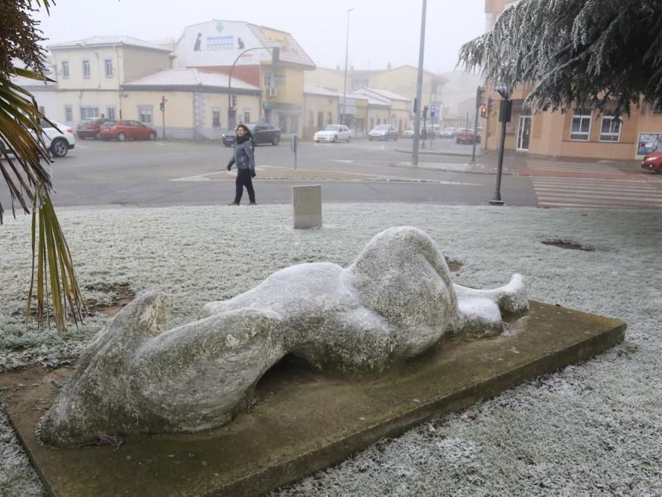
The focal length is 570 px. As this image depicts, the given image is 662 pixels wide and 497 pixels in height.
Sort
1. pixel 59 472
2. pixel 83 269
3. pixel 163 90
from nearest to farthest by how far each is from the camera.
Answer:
pixel 59 472 < pixel 83 269 < pixel 163 90

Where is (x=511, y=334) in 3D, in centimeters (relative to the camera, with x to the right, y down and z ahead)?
(125, 59, 393)

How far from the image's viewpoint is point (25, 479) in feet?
8.08

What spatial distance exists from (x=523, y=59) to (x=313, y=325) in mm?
7169

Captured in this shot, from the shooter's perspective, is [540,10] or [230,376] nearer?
[230,376]

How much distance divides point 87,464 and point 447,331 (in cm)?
220

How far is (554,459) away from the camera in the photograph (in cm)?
278

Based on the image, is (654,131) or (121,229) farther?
(654,131)

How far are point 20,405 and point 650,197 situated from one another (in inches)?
612

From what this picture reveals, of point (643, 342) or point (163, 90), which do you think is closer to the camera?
point (643, 342)

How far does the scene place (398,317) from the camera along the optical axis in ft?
10.6

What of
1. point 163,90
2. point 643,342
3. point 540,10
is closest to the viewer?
point 643,342

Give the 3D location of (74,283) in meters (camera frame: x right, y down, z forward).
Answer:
(-1.03, 0.14, 2.27)

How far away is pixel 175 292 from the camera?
5.18 meters

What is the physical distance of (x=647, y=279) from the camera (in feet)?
19.7

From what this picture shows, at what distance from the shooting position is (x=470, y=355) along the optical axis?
3.54 m

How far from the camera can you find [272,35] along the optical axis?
158 ft

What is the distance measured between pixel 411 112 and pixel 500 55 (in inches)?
2869

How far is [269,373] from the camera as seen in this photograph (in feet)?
10.6

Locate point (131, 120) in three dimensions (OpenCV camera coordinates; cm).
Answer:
(-1312, -842, 3699)

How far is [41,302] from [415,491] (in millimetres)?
1827

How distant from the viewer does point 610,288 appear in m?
5.62

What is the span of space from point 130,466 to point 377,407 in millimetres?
1209
